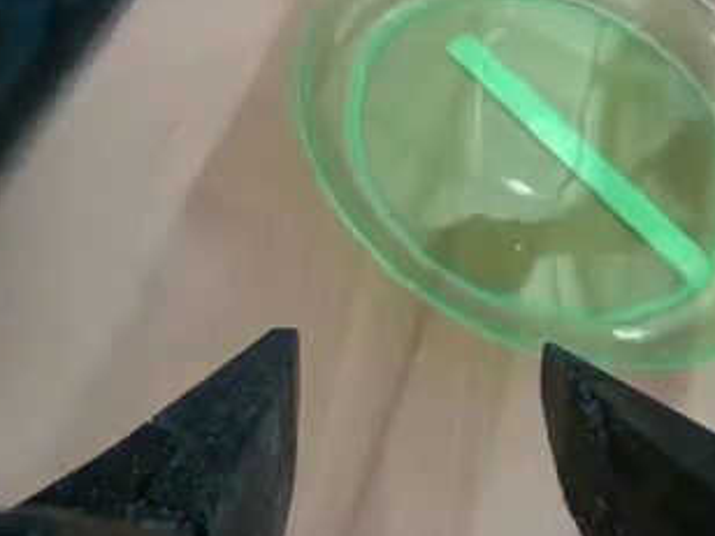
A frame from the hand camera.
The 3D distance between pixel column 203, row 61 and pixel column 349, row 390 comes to 10 cm.
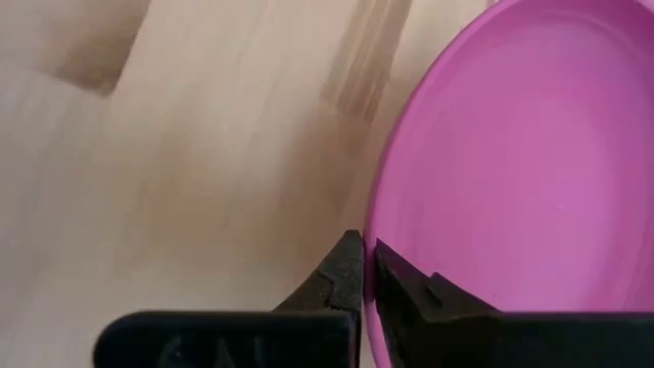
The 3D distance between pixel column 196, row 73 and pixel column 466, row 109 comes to 10 cm.
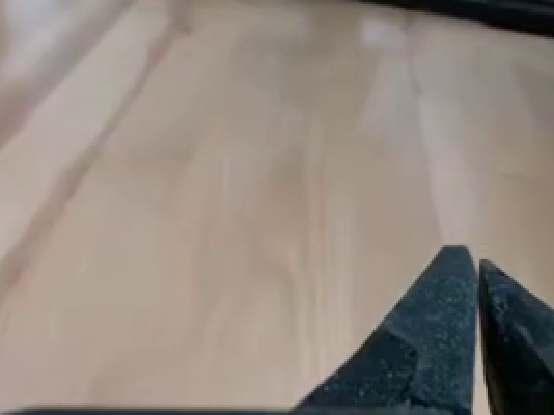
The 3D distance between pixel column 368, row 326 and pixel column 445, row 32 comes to 40 cm.
